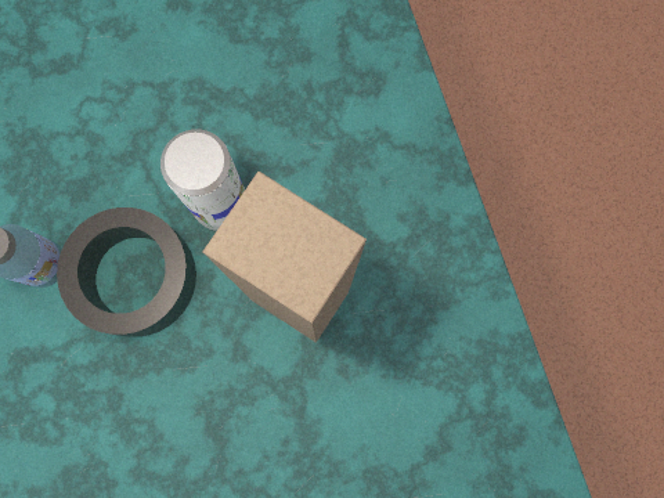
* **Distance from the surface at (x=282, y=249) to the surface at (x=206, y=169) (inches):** 6
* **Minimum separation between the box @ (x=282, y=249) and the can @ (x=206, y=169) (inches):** 2
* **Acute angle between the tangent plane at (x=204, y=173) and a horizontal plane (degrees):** 0
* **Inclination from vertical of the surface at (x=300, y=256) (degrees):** 90
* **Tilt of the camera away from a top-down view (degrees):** 10
